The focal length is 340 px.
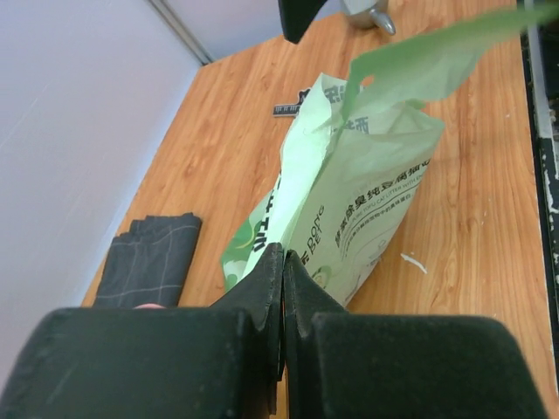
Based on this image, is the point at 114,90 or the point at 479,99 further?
the point at 114,90

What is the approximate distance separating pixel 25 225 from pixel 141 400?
712 mm

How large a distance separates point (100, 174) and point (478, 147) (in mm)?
680

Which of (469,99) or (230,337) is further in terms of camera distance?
(469,99)

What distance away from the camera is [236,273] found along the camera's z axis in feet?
0.958

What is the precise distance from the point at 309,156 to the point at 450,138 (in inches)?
10.79

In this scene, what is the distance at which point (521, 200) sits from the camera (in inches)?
12.97

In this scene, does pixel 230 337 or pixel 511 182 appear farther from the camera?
pixel 511 182

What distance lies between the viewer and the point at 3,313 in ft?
1.826

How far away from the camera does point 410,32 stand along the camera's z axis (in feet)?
1.781

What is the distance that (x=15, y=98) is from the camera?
586 mm

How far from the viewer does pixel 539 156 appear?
0.350 metres

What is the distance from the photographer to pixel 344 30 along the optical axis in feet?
2.113

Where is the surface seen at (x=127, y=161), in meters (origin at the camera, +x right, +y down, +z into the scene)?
(-0.349, -0.115, 0.754)

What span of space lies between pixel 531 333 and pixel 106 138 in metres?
0.771

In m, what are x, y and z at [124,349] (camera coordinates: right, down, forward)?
(-0.015, 0.013, 0.032)

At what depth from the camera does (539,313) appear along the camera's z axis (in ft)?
0.913
